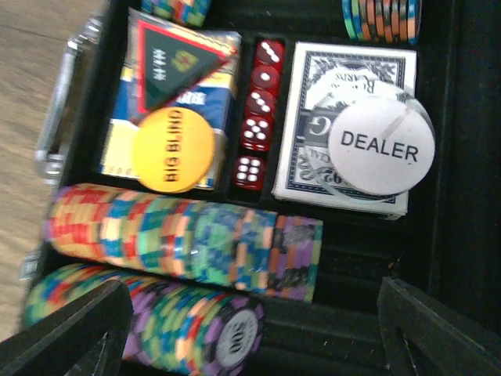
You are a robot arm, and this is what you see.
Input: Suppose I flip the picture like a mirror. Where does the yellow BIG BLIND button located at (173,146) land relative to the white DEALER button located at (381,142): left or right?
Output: Right.
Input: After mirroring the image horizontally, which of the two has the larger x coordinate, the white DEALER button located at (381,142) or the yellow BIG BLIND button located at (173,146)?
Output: The yellow BIG BLIND button.
